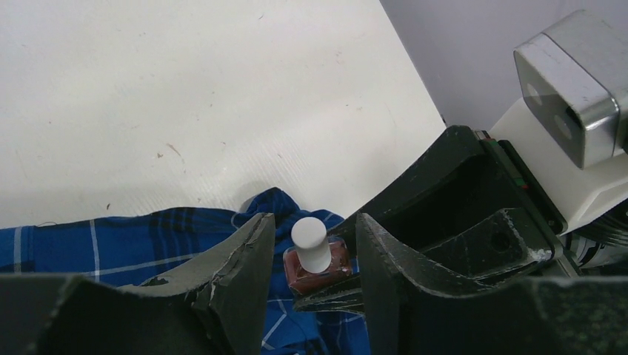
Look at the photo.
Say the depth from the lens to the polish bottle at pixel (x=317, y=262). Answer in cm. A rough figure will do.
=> About 15 centimeters
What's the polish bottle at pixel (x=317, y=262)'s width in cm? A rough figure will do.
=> About 3 centimeters
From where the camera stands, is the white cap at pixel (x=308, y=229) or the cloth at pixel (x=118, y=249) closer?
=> The white cap
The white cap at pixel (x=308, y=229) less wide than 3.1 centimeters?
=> Yep
